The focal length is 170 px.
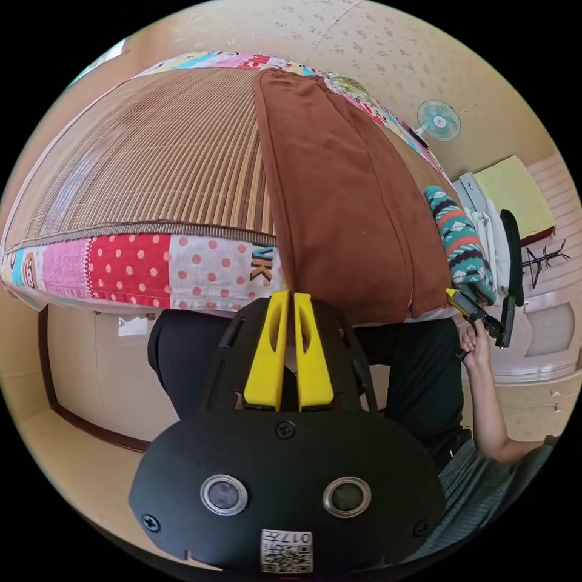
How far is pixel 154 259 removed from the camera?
143 millimetres

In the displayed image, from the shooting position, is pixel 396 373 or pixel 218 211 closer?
pixel 218 211

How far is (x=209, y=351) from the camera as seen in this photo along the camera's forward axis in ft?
0.60

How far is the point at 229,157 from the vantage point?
0.19 m

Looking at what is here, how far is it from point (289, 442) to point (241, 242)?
0.593 feet

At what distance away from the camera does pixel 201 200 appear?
164 mm

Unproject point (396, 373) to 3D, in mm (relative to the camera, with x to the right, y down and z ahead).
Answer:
(333, 248, 465)

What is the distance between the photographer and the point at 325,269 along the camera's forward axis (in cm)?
21.2

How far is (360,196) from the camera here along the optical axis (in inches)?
9.70

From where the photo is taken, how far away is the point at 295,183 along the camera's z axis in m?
0.21

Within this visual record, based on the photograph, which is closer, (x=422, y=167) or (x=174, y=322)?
(x=174, y=322)

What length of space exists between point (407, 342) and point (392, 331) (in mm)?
66

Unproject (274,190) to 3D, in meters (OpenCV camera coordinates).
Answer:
(-0.024, -0.133, 0.187)

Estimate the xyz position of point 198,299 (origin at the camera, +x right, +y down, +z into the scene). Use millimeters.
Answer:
(-108, 3, 176)

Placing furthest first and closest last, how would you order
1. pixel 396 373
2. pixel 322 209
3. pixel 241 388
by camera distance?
pixel 396 373
pixel 322 209
pixel 241 388

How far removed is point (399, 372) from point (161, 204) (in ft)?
2.22

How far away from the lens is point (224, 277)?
0.18 meters

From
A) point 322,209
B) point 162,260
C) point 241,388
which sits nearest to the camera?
point 241,388

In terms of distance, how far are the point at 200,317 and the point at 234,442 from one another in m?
0.18

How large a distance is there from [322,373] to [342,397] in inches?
0.55

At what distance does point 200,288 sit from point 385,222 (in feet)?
1.00

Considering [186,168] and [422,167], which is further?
[422,167]

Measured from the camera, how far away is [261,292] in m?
0.20
